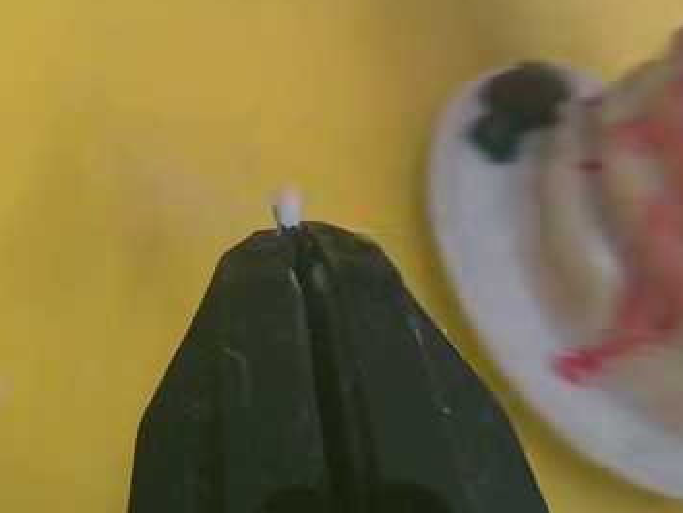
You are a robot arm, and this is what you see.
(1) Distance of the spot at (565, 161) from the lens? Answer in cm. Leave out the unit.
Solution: 18.2
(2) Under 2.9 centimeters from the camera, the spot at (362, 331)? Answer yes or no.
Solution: no
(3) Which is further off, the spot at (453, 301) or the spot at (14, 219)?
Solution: spot at (453, 301)
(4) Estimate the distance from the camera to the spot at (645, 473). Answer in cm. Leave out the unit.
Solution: 18.3
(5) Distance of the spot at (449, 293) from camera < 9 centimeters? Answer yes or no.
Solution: no
